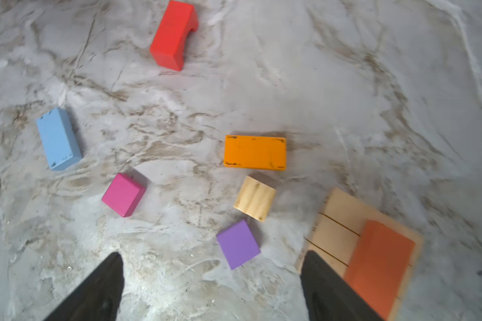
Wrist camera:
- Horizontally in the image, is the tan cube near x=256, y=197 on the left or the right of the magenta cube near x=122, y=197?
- Right.
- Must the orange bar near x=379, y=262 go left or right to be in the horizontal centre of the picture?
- Left.
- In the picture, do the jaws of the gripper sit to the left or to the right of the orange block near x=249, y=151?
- Left.
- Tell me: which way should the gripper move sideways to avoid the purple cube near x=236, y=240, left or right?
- Left.
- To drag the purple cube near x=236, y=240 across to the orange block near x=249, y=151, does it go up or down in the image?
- Up.
